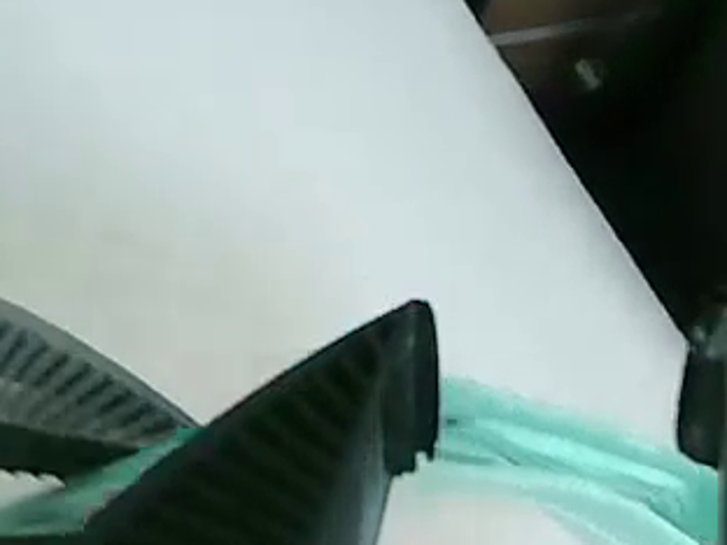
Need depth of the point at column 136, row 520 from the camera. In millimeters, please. 102 mm
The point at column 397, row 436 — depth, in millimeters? 131 mm
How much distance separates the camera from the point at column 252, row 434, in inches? 4.5 in
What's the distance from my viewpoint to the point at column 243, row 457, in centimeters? 11.1 cm
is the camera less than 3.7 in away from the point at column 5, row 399 no
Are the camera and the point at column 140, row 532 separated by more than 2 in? yes
